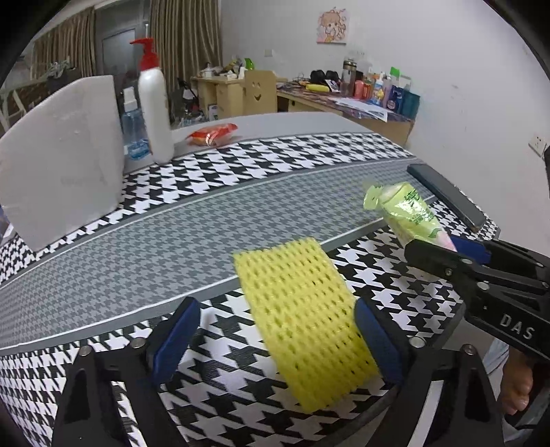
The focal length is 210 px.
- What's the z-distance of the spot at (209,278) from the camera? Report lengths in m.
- It's 0.143 metres away.
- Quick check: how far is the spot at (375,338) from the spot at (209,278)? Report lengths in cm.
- Estimated: 11.2 centimetres.
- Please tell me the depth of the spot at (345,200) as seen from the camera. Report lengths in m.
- It's roughly 0.214 metres from the lens.
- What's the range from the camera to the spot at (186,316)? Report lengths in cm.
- The spot at (186,316) sits about 9.1 centimetres away.
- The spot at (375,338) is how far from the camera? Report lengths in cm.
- Estimated at 8.3 centimetres.
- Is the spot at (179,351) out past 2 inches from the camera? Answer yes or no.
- yes
